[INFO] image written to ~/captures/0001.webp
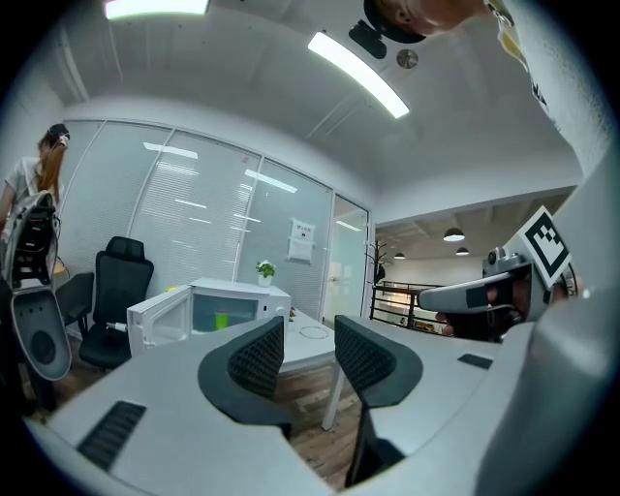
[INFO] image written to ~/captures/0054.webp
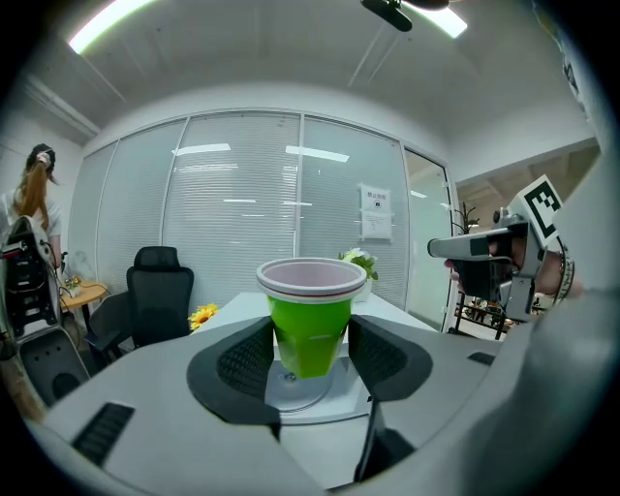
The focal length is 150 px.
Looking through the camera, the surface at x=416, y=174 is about 1.43 metres away.
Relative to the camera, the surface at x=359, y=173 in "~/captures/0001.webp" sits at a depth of 2.66 metres.
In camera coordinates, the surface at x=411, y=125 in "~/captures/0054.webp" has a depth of 1.42 metres.
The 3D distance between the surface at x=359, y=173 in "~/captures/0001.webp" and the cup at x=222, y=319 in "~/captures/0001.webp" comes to 3.06 metres.
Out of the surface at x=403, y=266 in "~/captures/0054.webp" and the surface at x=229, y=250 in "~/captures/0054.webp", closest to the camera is the surface at x=229, y=250 in "~/captures/0054.webp".
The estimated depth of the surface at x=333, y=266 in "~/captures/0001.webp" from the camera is 2.14 metres.
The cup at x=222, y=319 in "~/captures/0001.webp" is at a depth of 0.58 metres.
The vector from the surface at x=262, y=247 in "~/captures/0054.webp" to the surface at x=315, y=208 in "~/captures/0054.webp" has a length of 0.51 metres.
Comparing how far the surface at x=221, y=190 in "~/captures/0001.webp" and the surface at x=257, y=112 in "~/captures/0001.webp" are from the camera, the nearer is the surface at x=221, y=190 in "~/captures/0001.webp".
